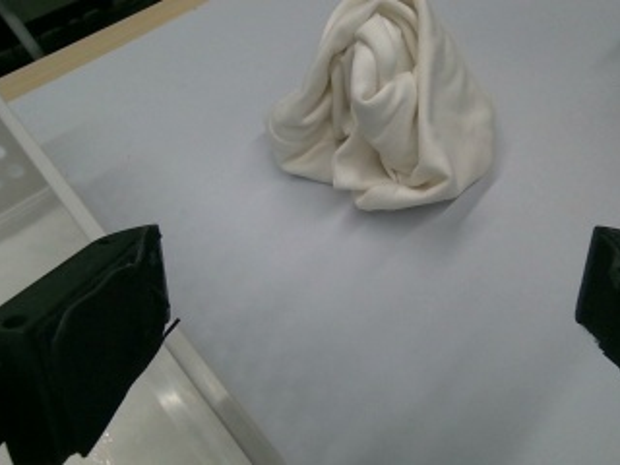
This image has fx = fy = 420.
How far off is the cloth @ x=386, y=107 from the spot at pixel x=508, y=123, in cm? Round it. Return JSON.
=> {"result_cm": 12}
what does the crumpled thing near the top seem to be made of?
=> soft fabric
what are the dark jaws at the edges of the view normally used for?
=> they're used for gripping and picking things up.
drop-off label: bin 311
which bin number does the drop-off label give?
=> the label says bin 311.
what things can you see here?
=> a crumpled off-white cloth on a pale surface, part of a whitish plastic container on the left, and two dark gripper jaws.
